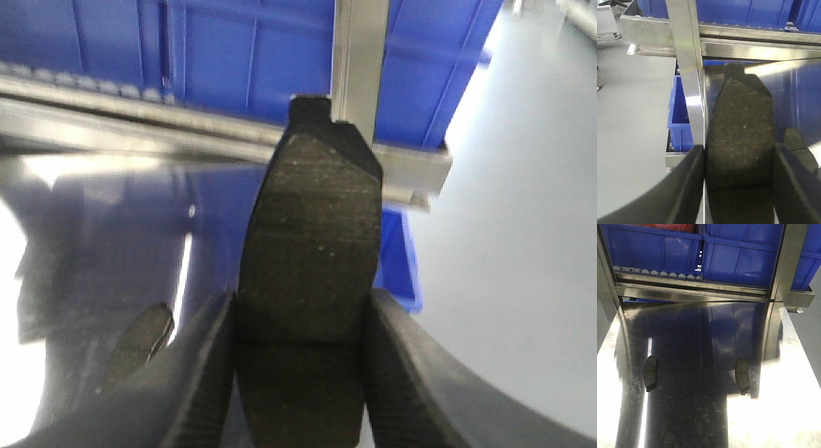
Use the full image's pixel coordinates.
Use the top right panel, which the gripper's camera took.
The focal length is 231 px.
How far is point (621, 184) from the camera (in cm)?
119.1
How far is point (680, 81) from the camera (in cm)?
107.3
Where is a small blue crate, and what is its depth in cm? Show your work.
Position in the image: (679, 117)
Edges: (671, 89), (683, 151)
Size in the image = √((683 − 671)² + (151 − 89)²) = 63 px
Actual size ≈ 26.4 cm
Distance = focal length × actual size / size in the image = 231 × 26.4 / 63 = 96.8 cm
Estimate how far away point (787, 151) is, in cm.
10.7
